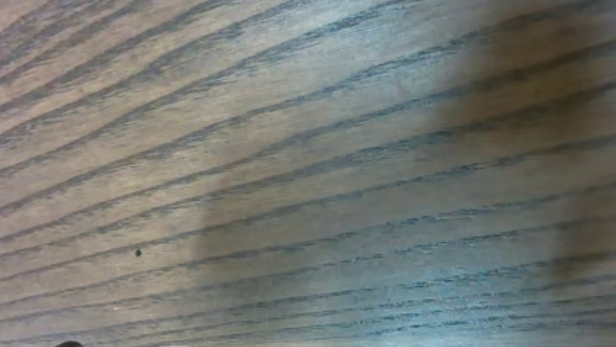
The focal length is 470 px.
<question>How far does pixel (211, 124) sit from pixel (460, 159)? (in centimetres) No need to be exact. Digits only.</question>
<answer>6</answer>
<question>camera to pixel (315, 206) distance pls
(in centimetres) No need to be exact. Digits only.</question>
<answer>12</answer>
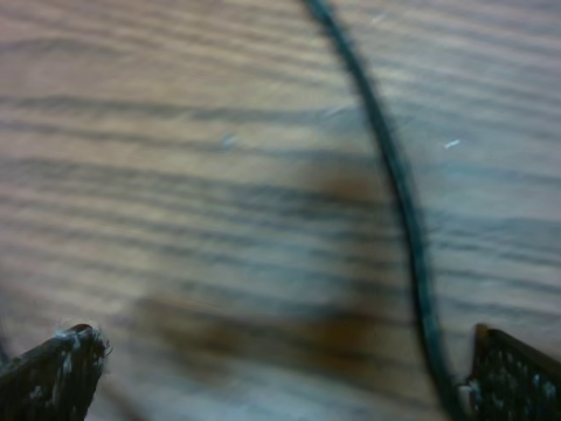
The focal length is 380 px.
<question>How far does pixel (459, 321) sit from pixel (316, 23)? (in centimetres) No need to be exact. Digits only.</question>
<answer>9</answer>
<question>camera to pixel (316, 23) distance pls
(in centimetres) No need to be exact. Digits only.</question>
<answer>11</answer>
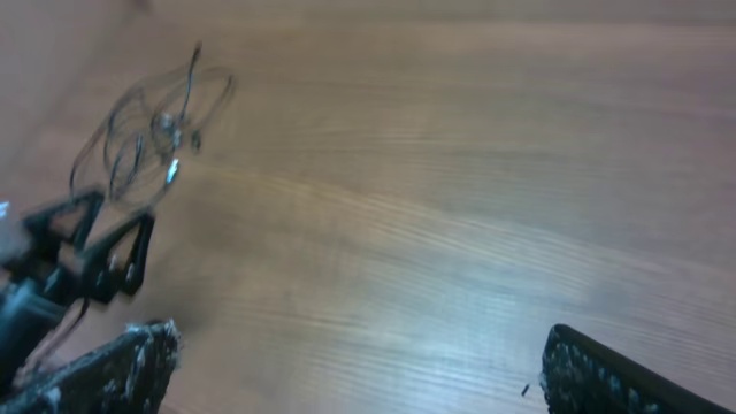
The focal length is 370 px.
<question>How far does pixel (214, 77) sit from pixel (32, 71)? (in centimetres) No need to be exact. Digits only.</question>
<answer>42</answer>
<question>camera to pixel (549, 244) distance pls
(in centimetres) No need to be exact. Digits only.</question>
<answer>44</answer>
